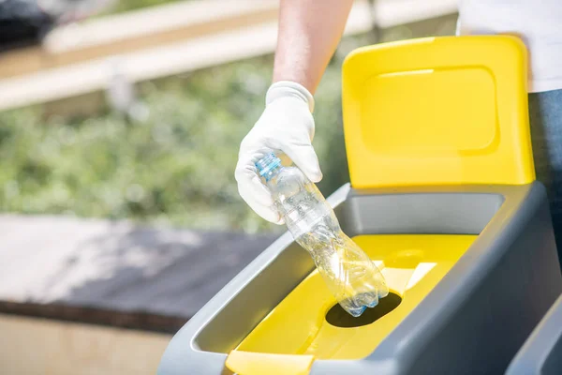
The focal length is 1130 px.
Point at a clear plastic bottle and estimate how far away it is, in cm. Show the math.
Pixel: (323, 237)
Opposite edges: (265, 157), (372, 307)
Apparent size = sqrt((372 - 265)^2 + (307 - 157)^2) = 184 px
True size: about 23.2 cm
Distance = focal length * true size / apparent size = 1130 * 23.2 / 184 = 142.5 cm
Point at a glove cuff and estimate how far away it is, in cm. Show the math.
Pixel: (288, 92)
Opposite edges: (267, 90), (313, 97)
Apparent size = sqrt((313 - 267)^2 + (97 - 90)^2) = 47 px
True size: about 6.0 cm
Distance = focal length * true size / apparent size = 1130 * 6.0 / 47 = 144.3 cm
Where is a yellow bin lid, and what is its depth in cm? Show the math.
Pixel: (438, 112)
Opposite edges: (343, 114), (526, 109)
Apparent size = sqrt((526 - 343)^2 + (114 - 109)^2) = 183 px
True size: about 23.8 cm
Distance = focal length * true size / apparent size = 1130 * 23.8 / 183 = 147.0 cm
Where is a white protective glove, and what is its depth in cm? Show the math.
Pixel: (282, 137)
Opposite edges: (256, 212), (299, 84)
Apparent size = sqrt((299 - 256)^2 + (212 - 84)^2) = 135 px
True size: about 16.6 cm
Distance = focal length * true size / apparent size = 1130 * 16.6 / 135 = 138.9 cm
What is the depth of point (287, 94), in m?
1.46
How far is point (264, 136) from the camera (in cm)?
139.5
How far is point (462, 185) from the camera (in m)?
1.47
